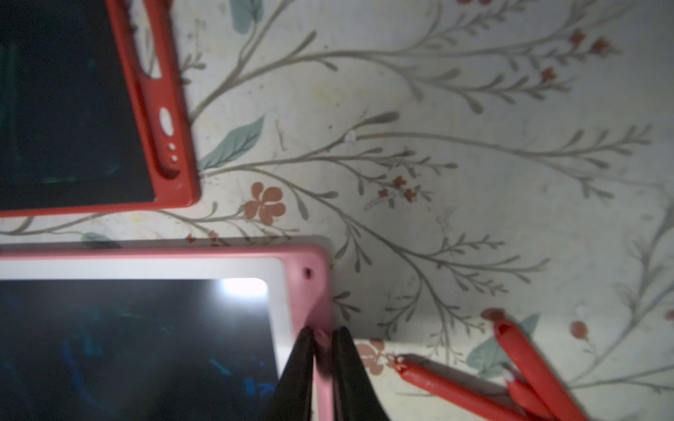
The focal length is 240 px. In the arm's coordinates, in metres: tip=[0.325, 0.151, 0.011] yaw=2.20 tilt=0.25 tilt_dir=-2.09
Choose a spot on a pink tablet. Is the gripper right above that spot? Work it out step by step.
Pink tablet: pixel (148, 334)
Where the gripper would land: (328, 341)
Gap right in the picture ≈ -0.080 m
Gap up in the picture ≈ -0.005 m, after correcting for the viewing angle (in raw pixels, the point is above the landing spot)
Picture right, in the arm's axes = (cos(yaw), sin(yaw)) = (cos(2.20), sin(2.20)) = (-0.589, 0.808)
Picture up, in the arm's axes = (-sin(yaw), cos(yaw)) = (-0.808, -0.589)
Move = gap right × picture right + gap up × picture up = -0.080 × (-0.589, 0.808) + (-0.005) × (-0.808, -0.589) = (0.051, -0.062) m
Target = tip + move = (0.325, 0.151) + (0.051, -0.062) = (0.376, 0.089) m
Length of the move = √(0.051² + (-0.062)²) = 0.080 m
Lined up (within 0.02 m)? 0.080 ≥ 0.02, so no
